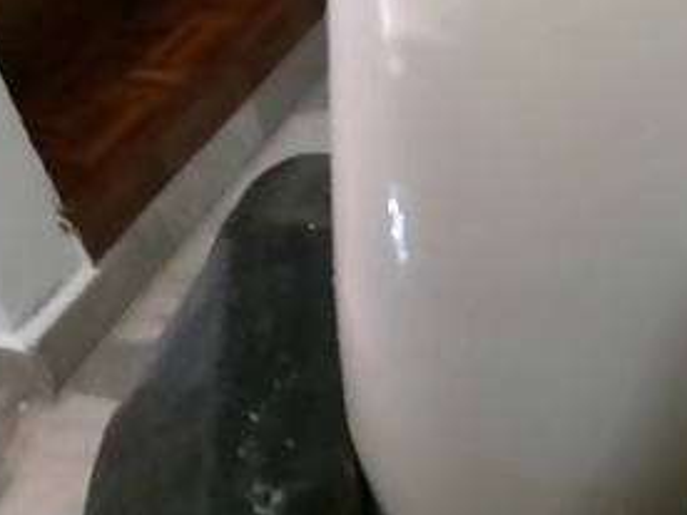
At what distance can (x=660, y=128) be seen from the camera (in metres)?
0.06

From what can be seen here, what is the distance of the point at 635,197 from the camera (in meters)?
0.06

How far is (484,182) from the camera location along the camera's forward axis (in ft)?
0.23

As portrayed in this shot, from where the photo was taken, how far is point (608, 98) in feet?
0.20

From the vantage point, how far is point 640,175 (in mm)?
64

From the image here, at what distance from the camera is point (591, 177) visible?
0.07 meters

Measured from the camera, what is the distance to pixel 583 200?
6.7 cm

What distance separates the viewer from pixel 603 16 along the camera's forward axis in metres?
0.06
